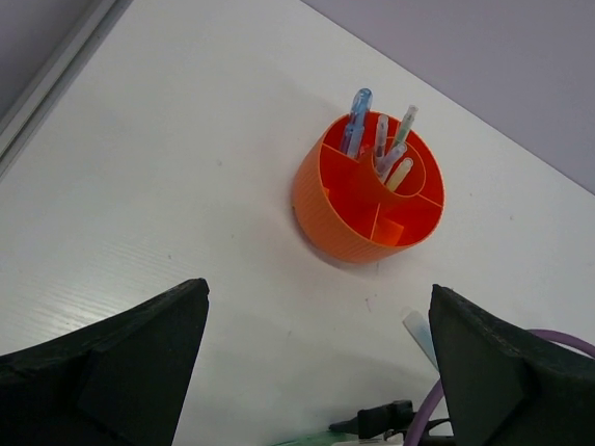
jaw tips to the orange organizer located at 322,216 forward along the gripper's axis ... 0.190 m
